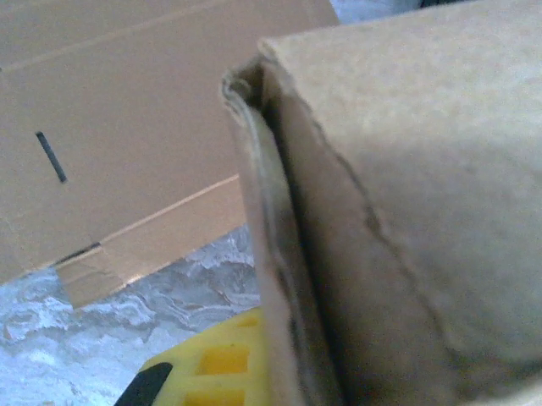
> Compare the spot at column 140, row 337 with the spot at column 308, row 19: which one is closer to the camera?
The spot at column 140, row 337 sits closer.
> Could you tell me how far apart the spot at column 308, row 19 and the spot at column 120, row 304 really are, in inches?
About 11.3 inches.
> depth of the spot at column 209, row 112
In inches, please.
About 10.6 inches from the camera.
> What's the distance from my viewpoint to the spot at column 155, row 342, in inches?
Depth: 10.0 inches.
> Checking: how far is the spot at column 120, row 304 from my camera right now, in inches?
That's 9.8 inches.
